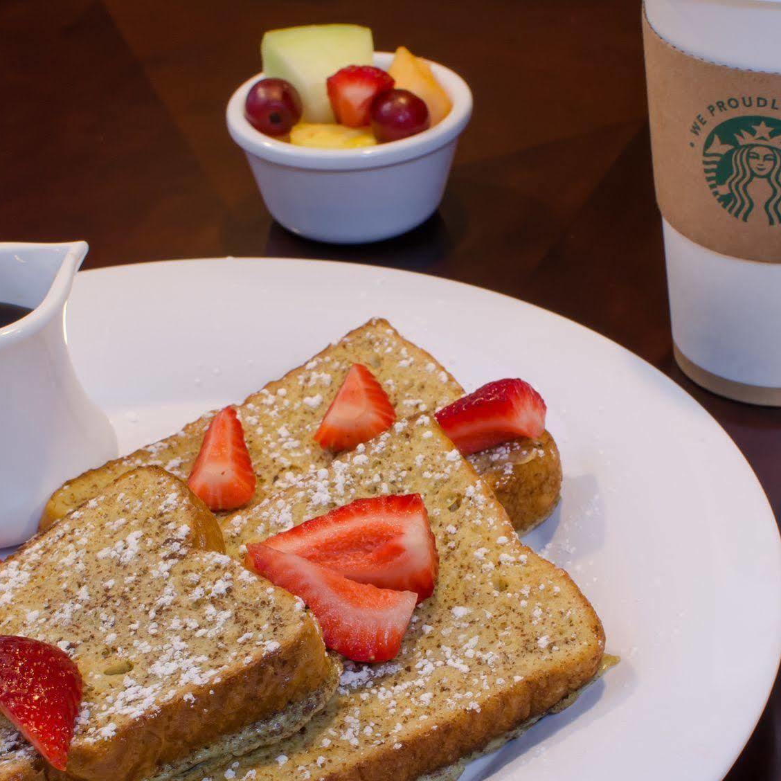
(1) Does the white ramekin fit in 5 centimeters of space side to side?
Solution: no
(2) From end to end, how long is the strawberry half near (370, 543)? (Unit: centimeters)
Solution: About 4 centimeters, I think.
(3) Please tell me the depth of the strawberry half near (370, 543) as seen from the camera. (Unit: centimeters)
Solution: I'd estimate 47 centimeters.
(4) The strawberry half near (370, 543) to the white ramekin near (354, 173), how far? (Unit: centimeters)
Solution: Roughly 19 centimeters.
